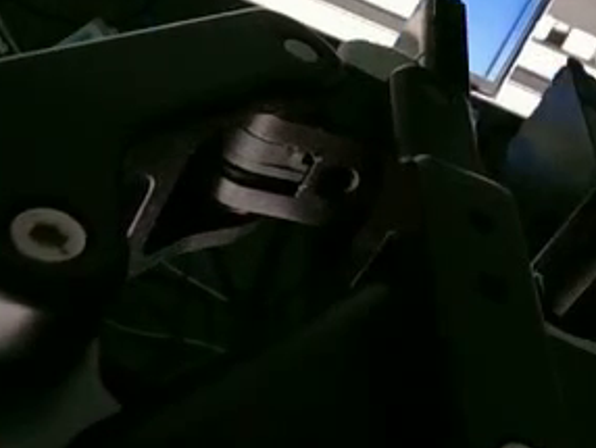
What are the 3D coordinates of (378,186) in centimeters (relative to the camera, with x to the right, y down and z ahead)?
(1.1, -0.5, 11.4)

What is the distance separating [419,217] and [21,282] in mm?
39

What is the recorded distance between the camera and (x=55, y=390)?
74mm

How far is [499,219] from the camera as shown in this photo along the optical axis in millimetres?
92

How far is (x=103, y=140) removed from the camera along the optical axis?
84mm

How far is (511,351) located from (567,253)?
0.053m

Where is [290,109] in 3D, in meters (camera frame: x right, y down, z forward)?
(-0.001, -0.015, 0.107)

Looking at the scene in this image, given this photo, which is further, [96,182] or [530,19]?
[530,19]

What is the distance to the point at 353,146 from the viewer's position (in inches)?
4.31

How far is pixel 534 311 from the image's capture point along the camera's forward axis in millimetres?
82

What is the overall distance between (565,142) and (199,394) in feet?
0.289

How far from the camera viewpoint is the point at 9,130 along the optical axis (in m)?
0.081

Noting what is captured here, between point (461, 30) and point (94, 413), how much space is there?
0.291ft

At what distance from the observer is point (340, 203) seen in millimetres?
114

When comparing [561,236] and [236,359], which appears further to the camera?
[561,236]

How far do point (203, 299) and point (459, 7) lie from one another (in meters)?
1.486

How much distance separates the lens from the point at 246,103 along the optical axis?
10.1 cm

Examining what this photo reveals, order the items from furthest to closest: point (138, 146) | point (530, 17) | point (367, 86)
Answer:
1. point (530, 17)
2. point (367, 86)
3. point (138, 146)

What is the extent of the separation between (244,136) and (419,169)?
2.5cm

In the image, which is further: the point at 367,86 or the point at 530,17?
the point at 530,17

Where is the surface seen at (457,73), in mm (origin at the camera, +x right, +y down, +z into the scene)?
(24, -23, 122)

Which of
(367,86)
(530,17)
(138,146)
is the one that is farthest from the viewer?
(530,17)

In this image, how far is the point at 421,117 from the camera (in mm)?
107
